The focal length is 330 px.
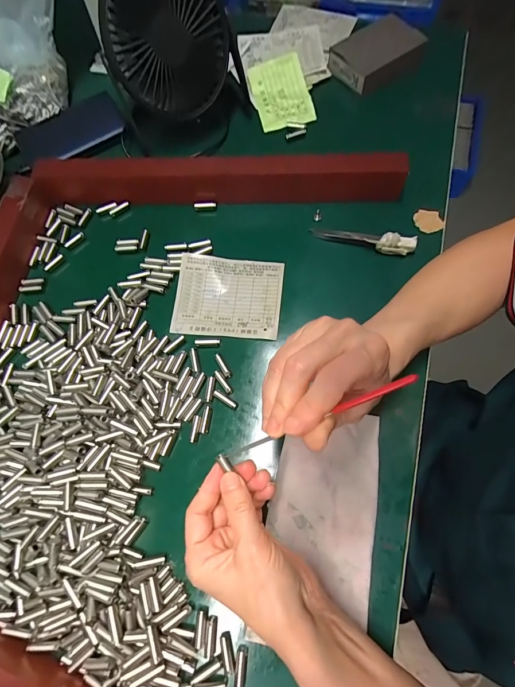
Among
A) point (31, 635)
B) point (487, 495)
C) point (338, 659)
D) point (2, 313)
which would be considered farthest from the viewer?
point (2, 313)

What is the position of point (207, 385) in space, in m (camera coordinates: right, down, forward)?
(-0.047, 0.043, 0.314)

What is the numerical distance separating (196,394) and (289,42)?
48.1 centimetres

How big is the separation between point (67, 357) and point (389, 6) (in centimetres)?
117.3

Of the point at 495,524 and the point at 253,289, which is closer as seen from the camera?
the point at 495,524

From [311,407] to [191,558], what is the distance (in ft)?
0.429

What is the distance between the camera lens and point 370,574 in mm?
237

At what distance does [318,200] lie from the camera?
39.9cm

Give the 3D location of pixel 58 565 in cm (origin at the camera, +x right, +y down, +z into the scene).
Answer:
(-15.6, 17.5, 23.9)

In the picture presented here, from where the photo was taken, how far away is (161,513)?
0.273 m

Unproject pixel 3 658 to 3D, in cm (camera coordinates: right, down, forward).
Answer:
(-18.3, 22.8, 21.0)

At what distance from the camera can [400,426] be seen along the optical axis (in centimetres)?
29.0

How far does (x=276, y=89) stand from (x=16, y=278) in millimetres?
384

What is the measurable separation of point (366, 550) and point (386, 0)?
1.236 metres

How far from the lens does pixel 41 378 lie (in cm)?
31.5

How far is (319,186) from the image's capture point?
383 millimetres

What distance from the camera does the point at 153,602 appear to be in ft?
0.759

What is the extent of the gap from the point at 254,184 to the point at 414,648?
1.850ft

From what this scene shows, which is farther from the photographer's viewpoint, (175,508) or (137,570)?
(175,508)

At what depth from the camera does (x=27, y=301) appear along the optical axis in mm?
365

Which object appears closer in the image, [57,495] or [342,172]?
[57,495]

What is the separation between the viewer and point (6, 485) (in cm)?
27.6

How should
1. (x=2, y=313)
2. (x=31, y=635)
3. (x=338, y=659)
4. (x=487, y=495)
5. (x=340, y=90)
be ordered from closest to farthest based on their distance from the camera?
(x=338, y=659) → (x=487, y=495) → (x=31, y=635) → (x=2, y=313) → (x=340, y=90)
